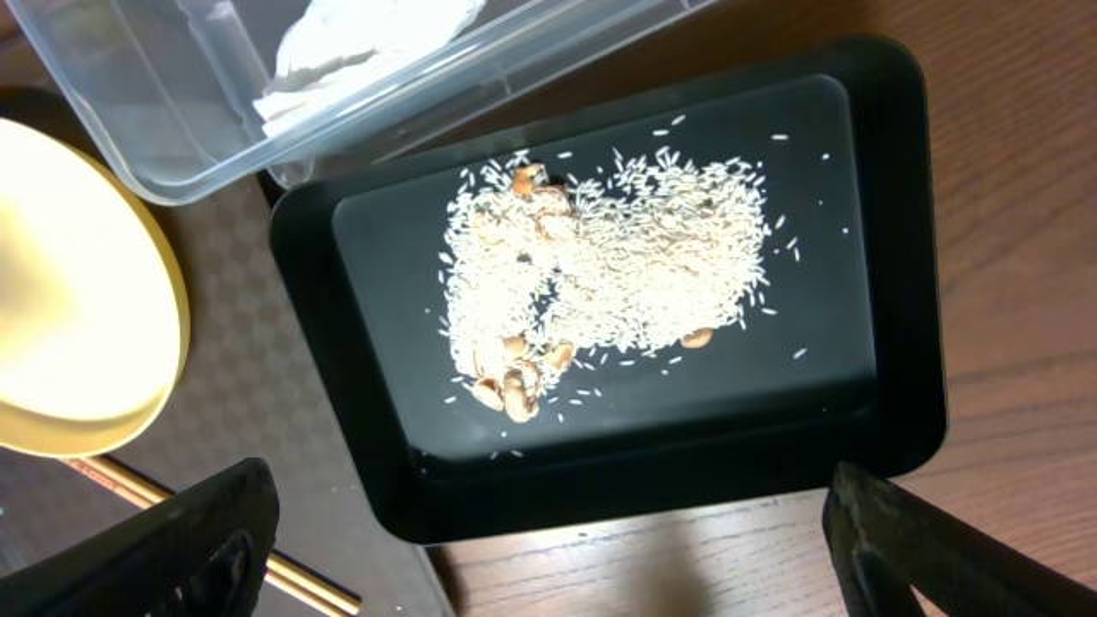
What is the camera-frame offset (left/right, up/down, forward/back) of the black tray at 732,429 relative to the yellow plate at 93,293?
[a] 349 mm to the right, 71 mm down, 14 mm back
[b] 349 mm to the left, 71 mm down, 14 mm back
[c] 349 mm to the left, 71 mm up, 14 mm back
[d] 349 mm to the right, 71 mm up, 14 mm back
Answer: a
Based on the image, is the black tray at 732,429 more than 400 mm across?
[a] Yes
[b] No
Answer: b
